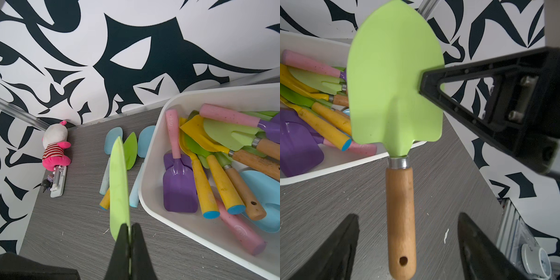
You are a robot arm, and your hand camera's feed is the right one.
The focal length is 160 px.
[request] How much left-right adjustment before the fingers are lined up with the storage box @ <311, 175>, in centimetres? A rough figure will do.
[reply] left by 13 centimetres
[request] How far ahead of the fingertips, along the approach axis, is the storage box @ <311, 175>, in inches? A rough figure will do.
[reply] ~4 inches
